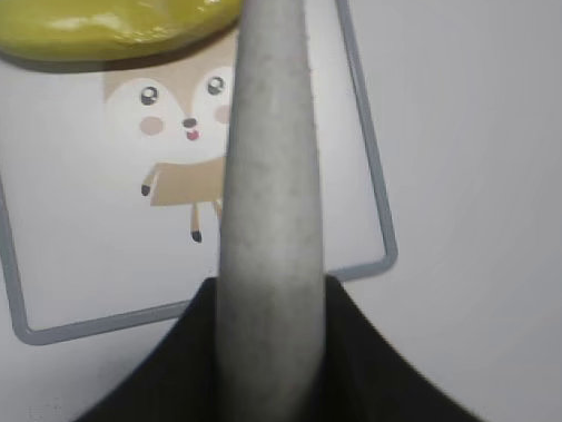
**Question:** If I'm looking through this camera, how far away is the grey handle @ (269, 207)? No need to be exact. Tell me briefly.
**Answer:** The grey handle @ (269, 207) sits about 0.09 m away.

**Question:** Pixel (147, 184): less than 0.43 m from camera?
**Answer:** Yes

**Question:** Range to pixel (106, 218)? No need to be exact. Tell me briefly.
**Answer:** It's roughly 0.30 m from the lens.

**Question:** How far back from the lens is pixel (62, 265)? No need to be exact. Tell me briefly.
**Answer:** That's 0.30 m.

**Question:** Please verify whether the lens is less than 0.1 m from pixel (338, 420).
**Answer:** Yes

